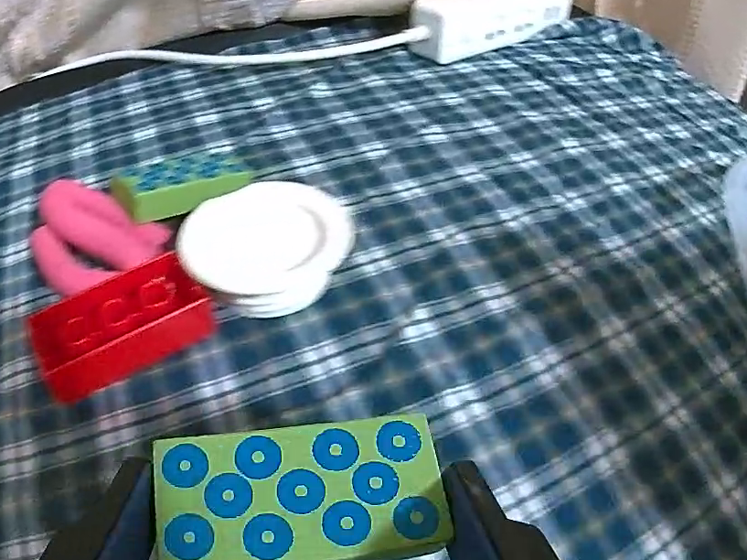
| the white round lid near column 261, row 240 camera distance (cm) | 21.6 |
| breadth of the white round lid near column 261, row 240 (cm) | 6.8 |
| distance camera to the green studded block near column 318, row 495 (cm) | 10.9 |
